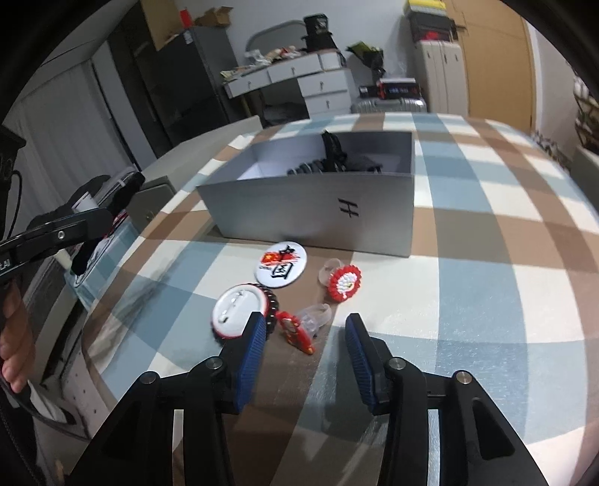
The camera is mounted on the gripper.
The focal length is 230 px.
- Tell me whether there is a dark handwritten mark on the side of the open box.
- Yes, there is a dark handwritten mark on its side.
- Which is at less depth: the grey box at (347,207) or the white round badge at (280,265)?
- The grey box.
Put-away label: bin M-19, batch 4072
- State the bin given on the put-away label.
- The bin on the label is M-19.
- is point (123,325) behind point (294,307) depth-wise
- Yes.
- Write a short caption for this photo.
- An open grey box sits behind a few small round badges and red trinkets on a checked cloth.
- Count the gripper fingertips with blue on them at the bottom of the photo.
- Two fingertips
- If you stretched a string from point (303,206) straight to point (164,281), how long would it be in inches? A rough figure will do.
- 7 inches.
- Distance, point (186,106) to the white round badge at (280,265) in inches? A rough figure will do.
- 89 inches.
